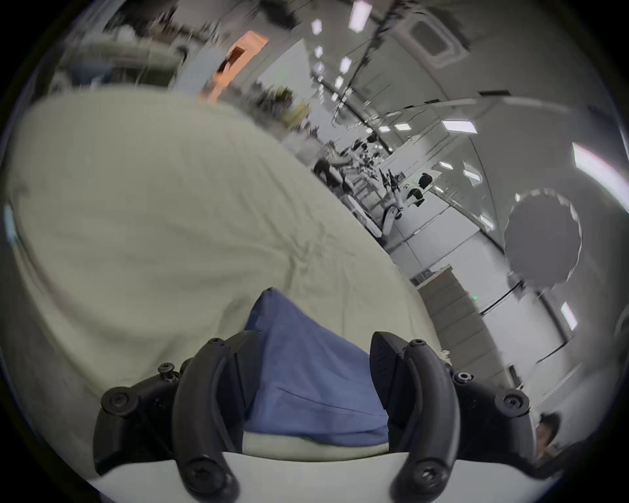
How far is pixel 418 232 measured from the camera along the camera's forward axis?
340.8cm

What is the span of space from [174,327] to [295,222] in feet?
1.10

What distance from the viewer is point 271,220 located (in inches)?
13.59

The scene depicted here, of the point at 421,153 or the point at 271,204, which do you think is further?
the point at 421,153

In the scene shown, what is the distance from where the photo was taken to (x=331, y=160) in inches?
145.79

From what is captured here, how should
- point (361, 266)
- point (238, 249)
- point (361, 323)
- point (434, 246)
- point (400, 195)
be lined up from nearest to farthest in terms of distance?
point (238, 249) → point (361, 323) → point (361, 266) → point (400, 195) → point (434, 246)

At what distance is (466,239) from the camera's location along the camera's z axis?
7.783 ft

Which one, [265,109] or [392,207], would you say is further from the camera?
[265,109]

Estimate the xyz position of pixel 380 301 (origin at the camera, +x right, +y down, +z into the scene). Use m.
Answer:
(0.197, 0.148, 0.527)

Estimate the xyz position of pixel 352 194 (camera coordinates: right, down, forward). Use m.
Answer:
(1.062, -1.647, 5.086)

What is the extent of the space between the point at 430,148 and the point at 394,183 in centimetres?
461.2

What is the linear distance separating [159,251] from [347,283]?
37.3 centimetres

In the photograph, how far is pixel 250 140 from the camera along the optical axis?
57.0 centimetres

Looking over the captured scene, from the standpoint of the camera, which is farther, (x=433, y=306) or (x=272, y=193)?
(x=433, y=306)

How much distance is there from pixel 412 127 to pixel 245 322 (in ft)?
27.27

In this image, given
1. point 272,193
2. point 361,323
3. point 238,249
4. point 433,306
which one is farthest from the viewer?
point 433,306

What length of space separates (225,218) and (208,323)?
0.16 metres

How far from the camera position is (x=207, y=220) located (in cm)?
22.2

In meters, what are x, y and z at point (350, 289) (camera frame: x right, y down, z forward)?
(0.081, 0.087, 0.417)

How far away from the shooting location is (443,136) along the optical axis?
4.54 m

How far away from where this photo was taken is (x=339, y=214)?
84.4cm

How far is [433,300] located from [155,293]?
5.267 ft

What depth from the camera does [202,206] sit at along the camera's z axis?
0.23 m
